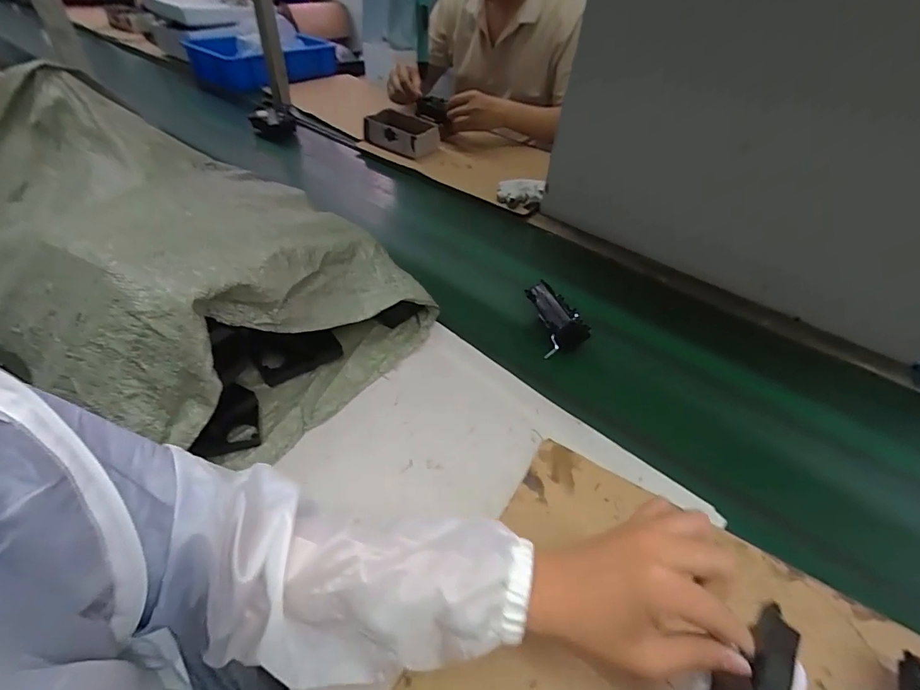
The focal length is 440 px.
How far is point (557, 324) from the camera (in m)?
0.631
